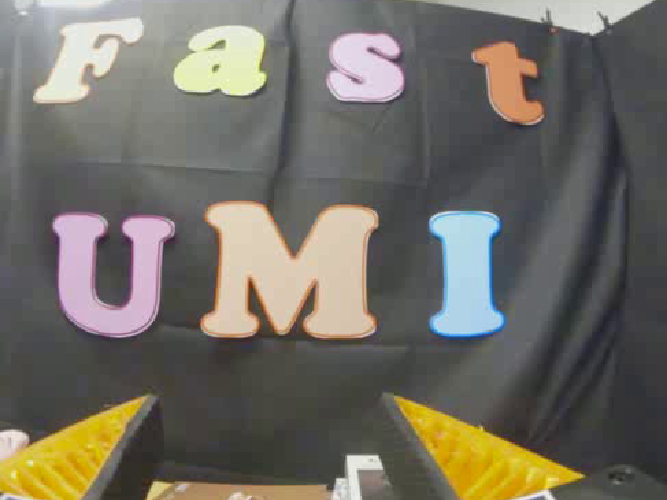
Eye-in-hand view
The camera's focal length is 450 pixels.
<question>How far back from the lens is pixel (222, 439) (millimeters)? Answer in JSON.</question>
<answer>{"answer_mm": 881}</answer>
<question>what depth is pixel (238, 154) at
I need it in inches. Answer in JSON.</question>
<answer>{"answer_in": 38.7}</answer>
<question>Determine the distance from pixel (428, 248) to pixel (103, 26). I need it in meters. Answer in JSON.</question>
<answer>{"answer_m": 1.145}</answer>
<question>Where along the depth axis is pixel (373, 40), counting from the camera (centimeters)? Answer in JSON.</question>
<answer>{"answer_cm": 104.2}</answer>
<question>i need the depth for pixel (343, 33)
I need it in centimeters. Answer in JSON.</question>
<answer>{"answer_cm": 105.8}</answer>
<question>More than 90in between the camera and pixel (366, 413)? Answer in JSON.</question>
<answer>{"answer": false}</answer>
